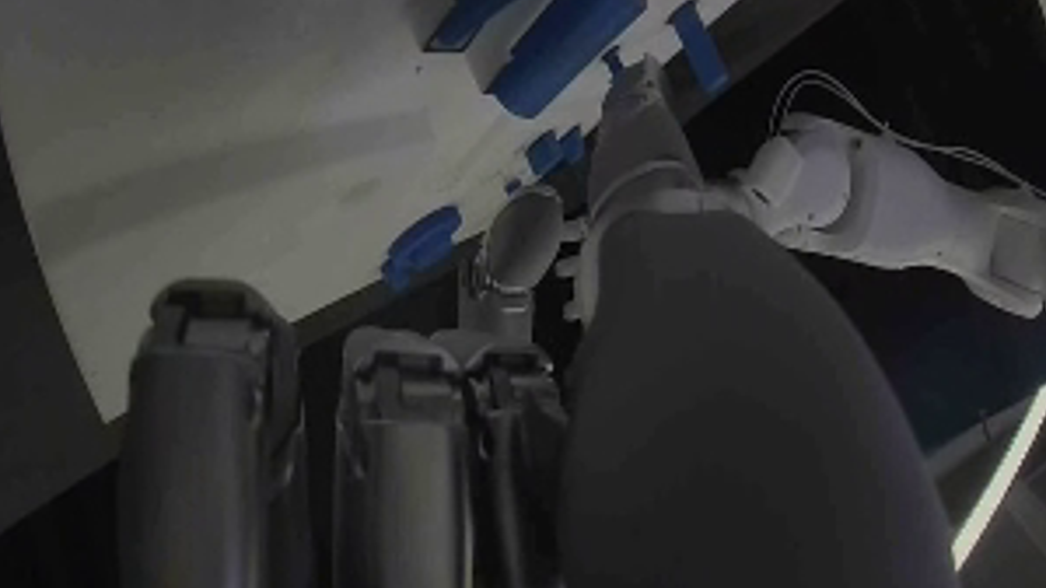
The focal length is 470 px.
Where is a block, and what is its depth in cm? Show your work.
Pixel: (578, 26)
Opposite edges: (547, 10), (594, 57)
Size in the image = sqrt((594 - 547)^2 + (57 - 10)^2) = 66 px
Real size: about 2.2 cm
Distance from the camera = focal length * real size / size in the image = 470 * 2.2 / 66 = 15.7 cm
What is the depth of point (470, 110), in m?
0.235
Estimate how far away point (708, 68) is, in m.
0.256
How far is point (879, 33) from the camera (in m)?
1.059
